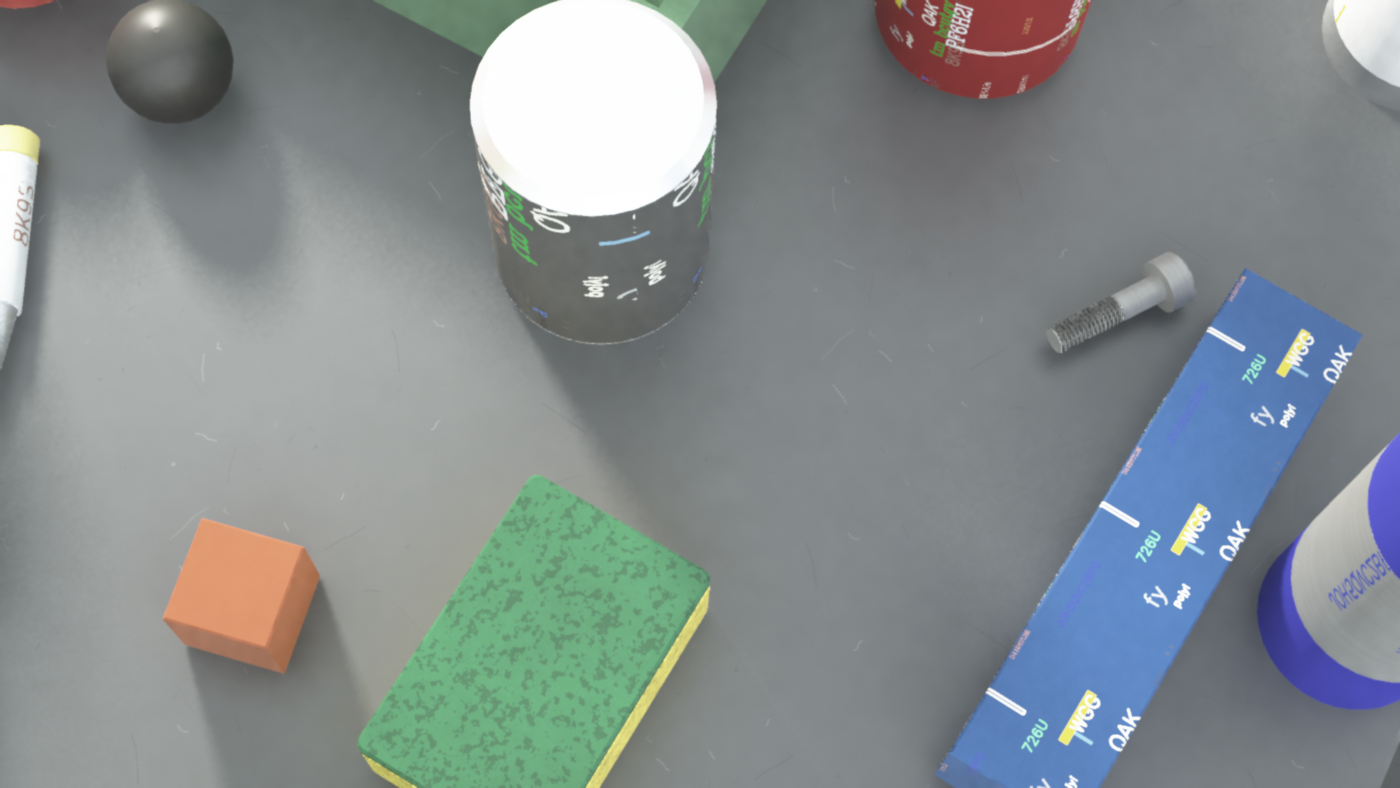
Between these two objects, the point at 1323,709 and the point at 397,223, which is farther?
the point at 397,223

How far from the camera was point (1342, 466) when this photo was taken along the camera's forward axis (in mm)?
709

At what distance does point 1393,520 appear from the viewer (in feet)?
1.852

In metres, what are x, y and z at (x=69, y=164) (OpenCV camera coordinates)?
(-0.222, -0.081, 0.740)

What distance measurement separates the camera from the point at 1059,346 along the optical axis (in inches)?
27.97

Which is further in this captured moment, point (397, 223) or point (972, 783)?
point (397, 223)

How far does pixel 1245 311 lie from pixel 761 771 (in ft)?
0.712

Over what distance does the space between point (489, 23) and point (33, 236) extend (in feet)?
0.572

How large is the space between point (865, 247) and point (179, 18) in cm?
24.7

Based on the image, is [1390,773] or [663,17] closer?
[663,17]

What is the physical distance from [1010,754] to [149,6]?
0.380m

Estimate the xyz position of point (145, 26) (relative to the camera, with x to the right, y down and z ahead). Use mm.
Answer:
(-187, -124, 712)

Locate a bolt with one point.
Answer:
(1154, 289)

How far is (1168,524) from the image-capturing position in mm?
662

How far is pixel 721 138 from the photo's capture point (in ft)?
2.455

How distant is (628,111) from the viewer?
0.628m

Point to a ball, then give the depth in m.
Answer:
(169,61), 0.710 m

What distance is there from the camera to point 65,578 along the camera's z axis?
0.687 metres

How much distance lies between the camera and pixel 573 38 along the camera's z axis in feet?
2.087
